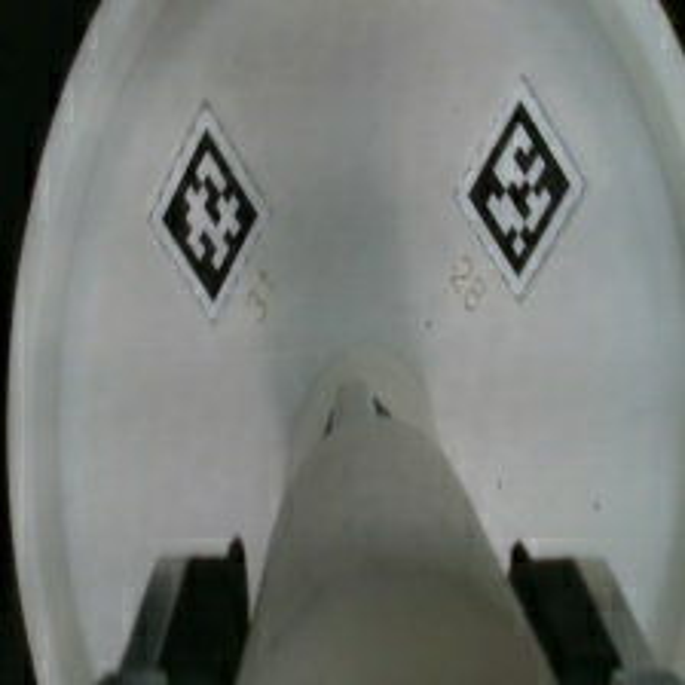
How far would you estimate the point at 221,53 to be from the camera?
13.7cm

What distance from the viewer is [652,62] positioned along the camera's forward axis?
0.13 metres

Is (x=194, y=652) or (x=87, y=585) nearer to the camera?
(x=194, y=652)

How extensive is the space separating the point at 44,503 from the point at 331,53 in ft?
0.37

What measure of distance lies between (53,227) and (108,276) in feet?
0.05

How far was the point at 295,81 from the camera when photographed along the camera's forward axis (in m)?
0.14

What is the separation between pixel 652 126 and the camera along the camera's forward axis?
0.430ft

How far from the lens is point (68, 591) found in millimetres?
149

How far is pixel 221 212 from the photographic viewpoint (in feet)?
0.47

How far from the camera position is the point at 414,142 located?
0.448ft

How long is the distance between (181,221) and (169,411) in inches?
1.29

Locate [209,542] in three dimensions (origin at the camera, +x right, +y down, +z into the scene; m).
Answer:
(-0.043, 0.036, 0.150)

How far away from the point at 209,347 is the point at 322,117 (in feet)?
0.17

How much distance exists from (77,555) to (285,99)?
4.00 inches

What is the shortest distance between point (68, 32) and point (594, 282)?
0.16 metres

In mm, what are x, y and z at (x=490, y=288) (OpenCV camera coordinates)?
(41, -8, 139)

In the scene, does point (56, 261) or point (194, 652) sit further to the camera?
point (56, 261)

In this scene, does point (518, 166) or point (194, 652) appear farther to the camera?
point (518, 166)

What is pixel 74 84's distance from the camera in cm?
13.4

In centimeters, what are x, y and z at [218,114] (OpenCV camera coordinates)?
(-3.7, -3.6, 13.9)

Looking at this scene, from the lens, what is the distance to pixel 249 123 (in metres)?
0.14
